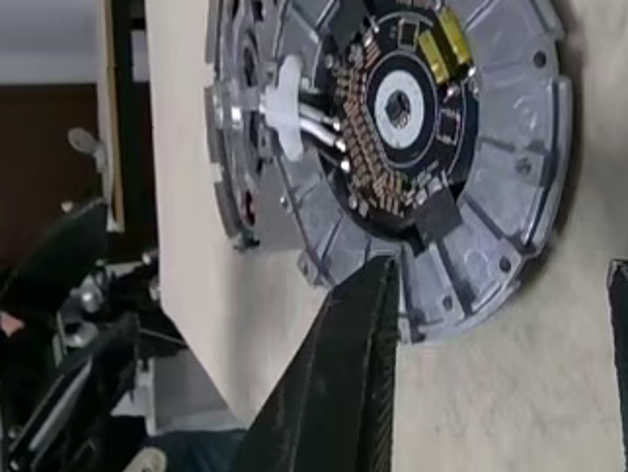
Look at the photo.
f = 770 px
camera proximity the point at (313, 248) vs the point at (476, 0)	point at (476, 0)
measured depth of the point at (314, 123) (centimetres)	17.7
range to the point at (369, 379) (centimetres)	7.6
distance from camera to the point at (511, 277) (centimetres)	12.3
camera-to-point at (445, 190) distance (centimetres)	13.5
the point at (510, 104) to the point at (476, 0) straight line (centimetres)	1.8
